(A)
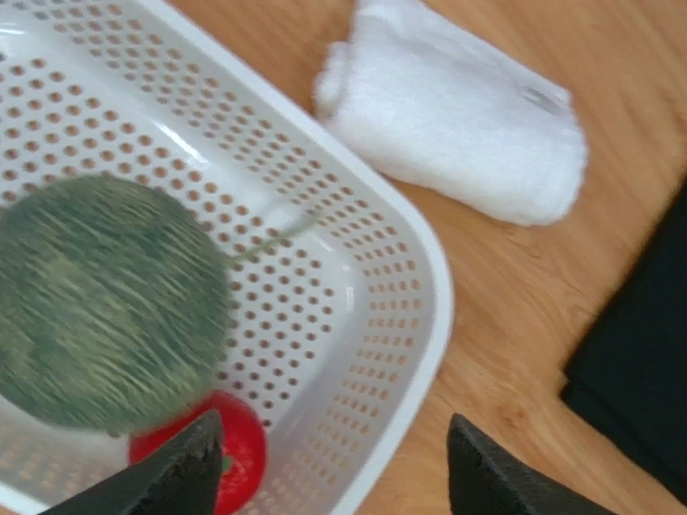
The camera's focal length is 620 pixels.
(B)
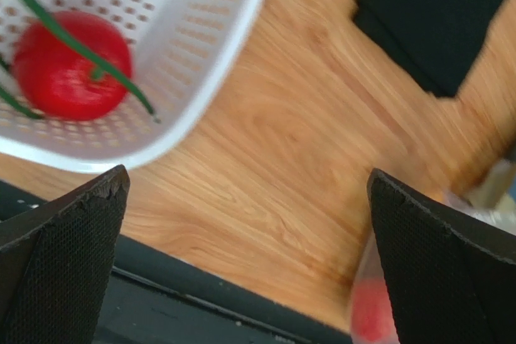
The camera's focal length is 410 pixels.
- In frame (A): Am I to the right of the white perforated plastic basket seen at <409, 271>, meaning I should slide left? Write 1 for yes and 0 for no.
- 0
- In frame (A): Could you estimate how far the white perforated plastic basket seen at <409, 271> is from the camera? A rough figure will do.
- Its depth is about 0.37 metres.
